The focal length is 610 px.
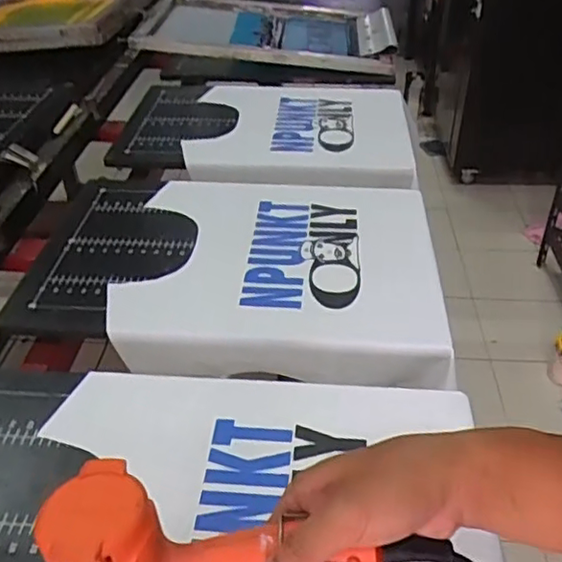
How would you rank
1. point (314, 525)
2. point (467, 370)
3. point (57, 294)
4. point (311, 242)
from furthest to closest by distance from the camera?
point (467, 370) → point (311, 242) → point (57, 294) → point (314, 525)

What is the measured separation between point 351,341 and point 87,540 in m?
0.515

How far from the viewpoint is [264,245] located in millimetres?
974

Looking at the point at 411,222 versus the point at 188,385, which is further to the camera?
the point at 411,222

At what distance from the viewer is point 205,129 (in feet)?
4.390

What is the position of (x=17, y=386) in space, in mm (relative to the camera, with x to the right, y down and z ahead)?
(-315, 125, 732)

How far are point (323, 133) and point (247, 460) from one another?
0.849 m

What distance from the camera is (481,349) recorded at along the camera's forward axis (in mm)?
2042

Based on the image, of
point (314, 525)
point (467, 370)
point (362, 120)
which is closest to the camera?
point (314, 525)

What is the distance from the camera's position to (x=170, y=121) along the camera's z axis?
135.4cm

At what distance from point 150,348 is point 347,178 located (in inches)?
21.17

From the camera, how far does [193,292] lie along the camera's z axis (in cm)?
85.1

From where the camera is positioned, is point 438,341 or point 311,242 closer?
point 438,341

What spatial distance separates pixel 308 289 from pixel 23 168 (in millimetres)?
594

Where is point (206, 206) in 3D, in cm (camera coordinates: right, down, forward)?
(-12.8, -12.8, 105.6)

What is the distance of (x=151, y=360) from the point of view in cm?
81.6

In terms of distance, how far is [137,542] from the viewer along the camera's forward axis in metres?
0.324

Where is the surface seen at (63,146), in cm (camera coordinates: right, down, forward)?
(-46.5, -28.8, 131.0)

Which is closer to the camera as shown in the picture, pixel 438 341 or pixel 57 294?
pixel 438 341

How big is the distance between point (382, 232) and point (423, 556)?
688 mm

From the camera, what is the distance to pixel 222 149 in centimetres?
122.5

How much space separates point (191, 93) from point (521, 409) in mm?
1452

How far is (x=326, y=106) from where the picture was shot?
1440mm
